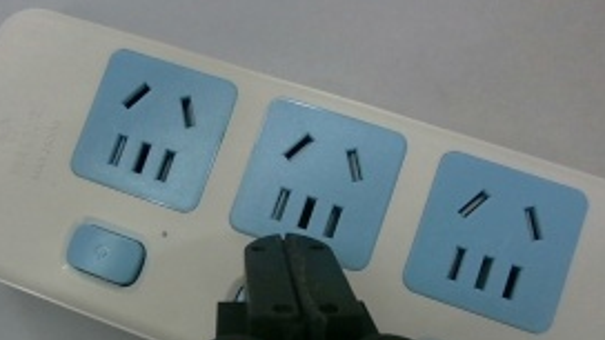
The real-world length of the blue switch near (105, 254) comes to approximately 1.8 cm.
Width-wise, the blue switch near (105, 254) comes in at 1.2 cm.
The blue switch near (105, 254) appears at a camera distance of 11.6 cm.
